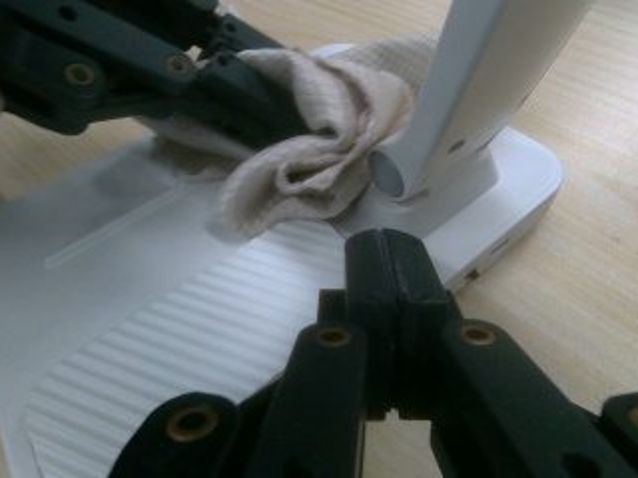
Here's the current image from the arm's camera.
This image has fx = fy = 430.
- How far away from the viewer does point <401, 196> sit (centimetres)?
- about 9.0 cm
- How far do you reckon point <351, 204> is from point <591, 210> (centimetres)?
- about 9.6 cm
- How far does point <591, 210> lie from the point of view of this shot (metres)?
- about 0.145 m
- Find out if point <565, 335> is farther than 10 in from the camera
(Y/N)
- N
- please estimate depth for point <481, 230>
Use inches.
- about 4.8 in
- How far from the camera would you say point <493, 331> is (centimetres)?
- about 6.8 cm
